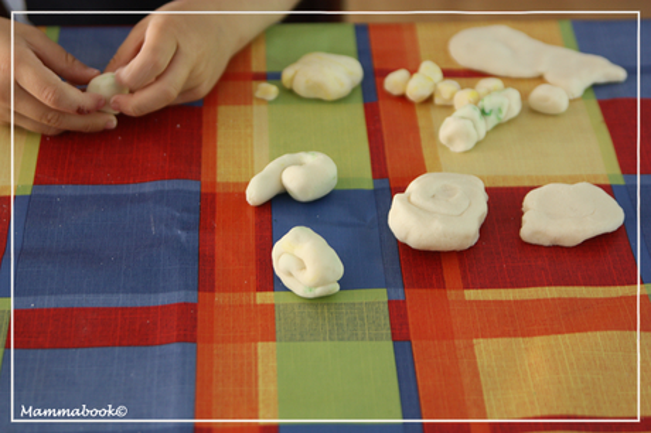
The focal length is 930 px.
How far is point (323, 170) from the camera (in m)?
0.718
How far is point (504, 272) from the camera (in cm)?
69.9
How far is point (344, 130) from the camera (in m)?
0.780
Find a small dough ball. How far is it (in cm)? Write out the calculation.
Position in the image: (323, 75)
Opposite edges: (280, 78), (363, 72)
Size in pixels = √((363 − 280)² + (78 − 72)²) = 83 px
Physical size ≈ 7.0 cm
Distance from the camera = focal length × physical size / size in pixels = 930 × 7.0 / 83 = 78.4 cm
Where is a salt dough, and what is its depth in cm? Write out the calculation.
Position in the image: (531, 58)
Opposite edges: (450, 41), (624, 78)
Size in pixels = √((624 − 450)² + (78 − 41)²) = 178 px
Physical size ≈ 15.9 cm
Distance from the camera = focal length × physical size / size in pixels = 930 × 15.9 / 178 = 83.1 cm
